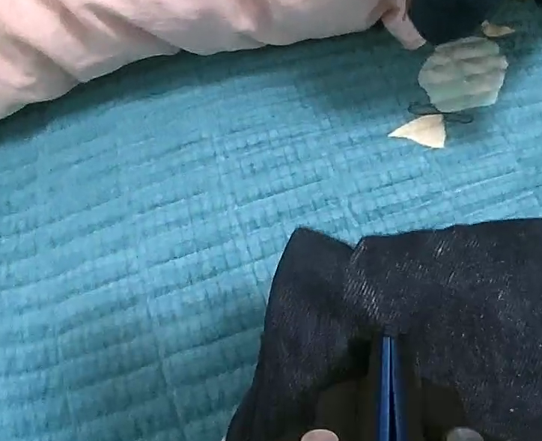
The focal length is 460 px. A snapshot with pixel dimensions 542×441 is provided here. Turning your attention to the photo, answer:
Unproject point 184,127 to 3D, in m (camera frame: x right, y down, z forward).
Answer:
(-0.058, -0.060, 0.296)

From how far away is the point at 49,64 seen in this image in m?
0.224

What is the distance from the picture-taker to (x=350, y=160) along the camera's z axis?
0.283 metres

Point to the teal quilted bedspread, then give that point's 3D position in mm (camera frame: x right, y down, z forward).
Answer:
[100,235], at (-105, 8, 269)

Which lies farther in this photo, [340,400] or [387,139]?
[387,139]

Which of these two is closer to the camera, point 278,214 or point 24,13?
point 24,13

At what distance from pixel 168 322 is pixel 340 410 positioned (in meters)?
0.176

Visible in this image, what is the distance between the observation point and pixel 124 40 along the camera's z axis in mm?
223

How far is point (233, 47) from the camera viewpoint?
0.260 m

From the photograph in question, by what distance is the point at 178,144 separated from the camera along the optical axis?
29.1 cm

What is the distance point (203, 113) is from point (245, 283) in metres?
0.118

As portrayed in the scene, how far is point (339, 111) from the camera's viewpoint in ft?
0.979

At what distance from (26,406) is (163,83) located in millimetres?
226

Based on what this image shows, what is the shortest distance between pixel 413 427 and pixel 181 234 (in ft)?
0.682

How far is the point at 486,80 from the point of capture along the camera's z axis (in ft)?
1.031

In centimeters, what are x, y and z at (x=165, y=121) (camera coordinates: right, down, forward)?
(-7.2, -6.5, 29.9)

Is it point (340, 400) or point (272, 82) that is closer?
point (340, 400)

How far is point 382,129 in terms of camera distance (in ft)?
0.962
